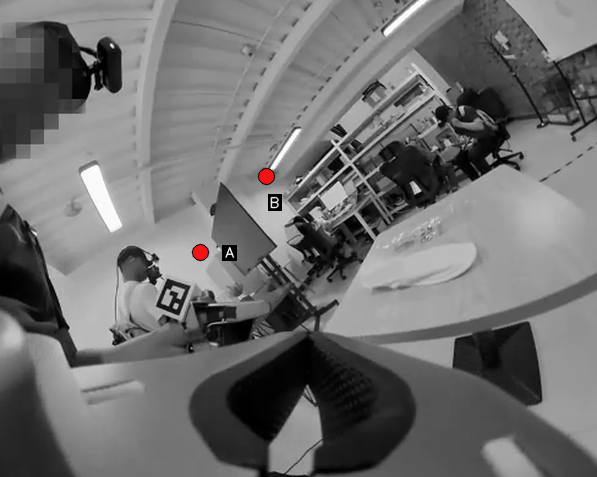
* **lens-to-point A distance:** 3.01 m
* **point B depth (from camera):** 4.66 m
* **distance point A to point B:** 2.61 m
